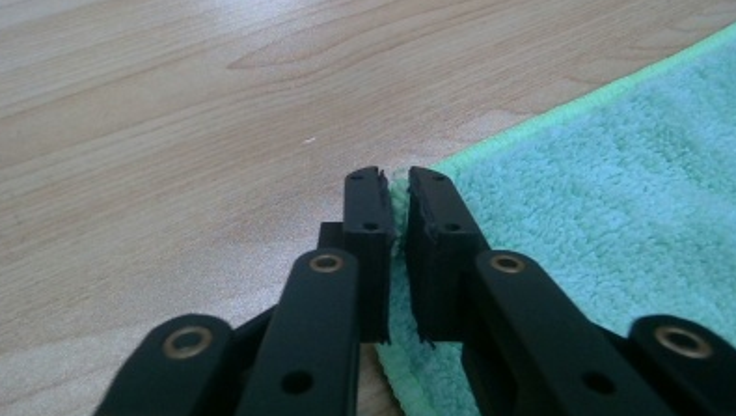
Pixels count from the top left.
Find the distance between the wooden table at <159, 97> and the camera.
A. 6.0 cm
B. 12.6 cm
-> B. 12.6 cm
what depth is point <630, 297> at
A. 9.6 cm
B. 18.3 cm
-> A. 9.6 cm
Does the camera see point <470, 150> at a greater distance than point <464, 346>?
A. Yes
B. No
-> A. Yes
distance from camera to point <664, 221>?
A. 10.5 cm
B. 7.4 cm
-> A. 10.5 cm
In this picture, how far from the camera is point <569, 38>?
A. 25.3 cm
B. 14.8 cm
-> B. 14.8 cm
